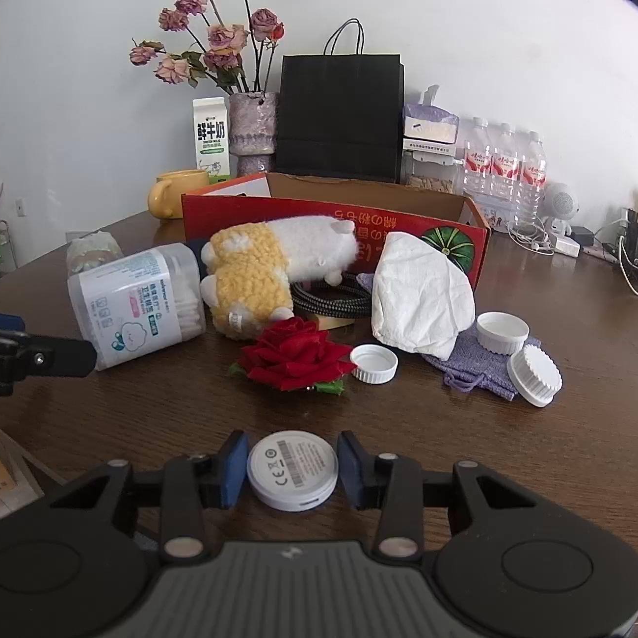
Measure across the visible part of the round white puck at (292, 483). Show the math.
True size: about 3.3 cm
Edges: (292, 430), (292, 512)
Size in pixels = 512 - 430 = 82 px
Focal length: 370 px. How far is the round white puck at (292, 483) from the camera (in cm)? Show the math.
Distance from the camera = focal length * true size / size in pixels = 370 * 3.3 / 82 = 14.9 cm
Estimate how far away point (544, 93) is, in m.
0.482
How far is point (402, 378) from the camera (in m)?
0.221
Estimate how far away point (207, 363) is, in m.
0.232
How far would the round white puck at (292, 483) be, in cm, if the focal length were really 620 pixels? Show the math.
Distance from the camera = focal length * true size / size in pixels = 620 * 3.3 / 82 = 25.0 cm
